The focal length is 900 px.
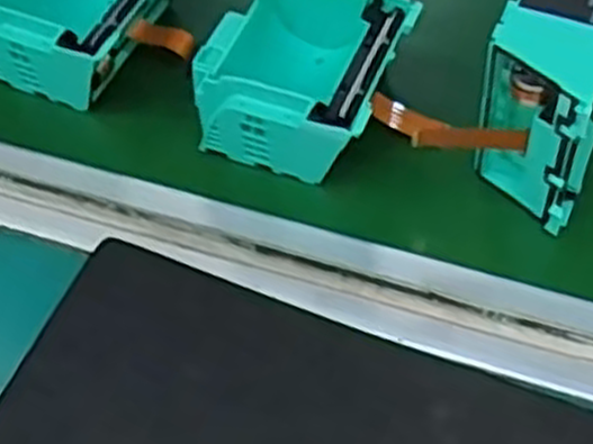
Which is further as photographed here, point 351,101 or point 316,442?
point 351,101

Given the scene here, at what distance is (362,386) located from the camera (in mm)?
295

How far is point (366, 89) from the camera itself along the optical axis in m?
0.342

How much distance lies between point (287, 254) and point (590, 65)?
0.127 meters

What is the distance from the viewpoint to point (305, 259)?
0.337 meters

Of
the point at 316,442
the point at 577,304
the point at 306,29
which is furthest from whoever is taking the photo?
the point at 306,29

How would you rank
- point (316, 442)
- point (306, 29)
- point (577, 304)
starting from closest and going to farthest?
point (316, 442)
point (577, 304)
point (306, 29)

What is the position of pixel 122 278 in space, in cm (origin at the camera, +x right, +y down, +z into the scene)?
(-6.2, 2.0, 32.4)

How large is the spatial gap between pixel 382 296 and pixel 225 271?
57 millimetres

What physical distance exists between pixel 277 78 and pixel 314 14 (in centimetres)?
3.2

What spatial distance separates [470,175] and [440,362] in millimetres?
91

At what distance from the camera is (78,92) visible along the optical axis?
0.381 metres

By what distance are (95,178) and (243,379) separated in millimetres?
117

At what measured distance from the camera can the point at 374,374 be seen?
0.296 m

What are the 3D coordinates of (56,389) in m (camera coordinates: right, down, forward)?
(-0.081, 0.056, 0.304)

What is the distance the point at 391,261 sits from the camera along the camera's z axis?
337 millimetres

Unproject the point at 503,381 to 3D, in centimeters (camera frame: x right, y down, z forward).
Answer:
(6.8, 5.3, 29.2)

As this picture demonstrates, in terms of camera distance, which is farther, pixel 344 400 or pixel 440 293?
pixel 440 293

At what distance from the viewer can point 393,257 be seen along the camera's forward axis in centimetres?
33.8

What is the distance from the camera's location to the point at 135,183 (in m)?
0.367

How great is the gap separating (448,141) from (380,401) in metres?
0.099

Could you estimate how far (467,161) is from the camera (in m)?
0.355

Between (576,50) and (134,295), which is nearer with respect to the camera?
(576,50)
